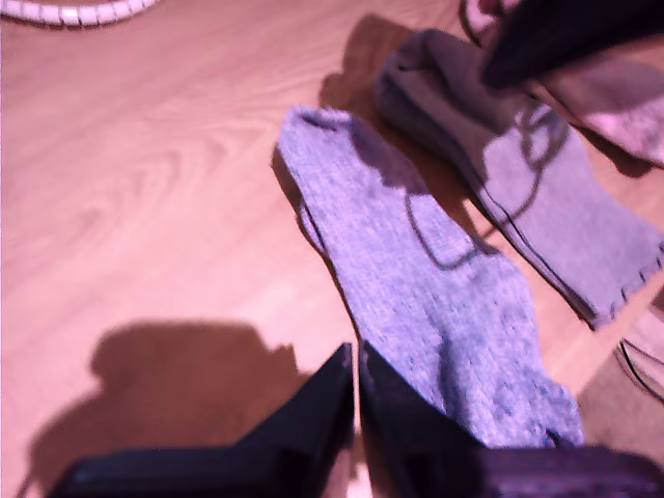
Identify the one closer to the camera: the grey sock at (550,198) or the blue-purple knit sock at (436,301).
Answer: blue-purple knit sock
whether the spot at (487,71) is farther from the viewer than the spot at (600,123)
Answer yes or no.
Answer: No.
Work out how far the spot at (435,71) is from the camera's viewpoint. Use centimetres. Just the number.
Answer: 32.9
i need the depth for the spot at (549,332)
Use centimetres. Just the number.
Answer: 30.3
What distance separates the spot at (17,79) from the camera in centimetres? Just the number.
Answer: 32.0
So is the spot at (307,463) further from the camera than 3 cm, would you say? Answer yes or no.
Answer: Yes.
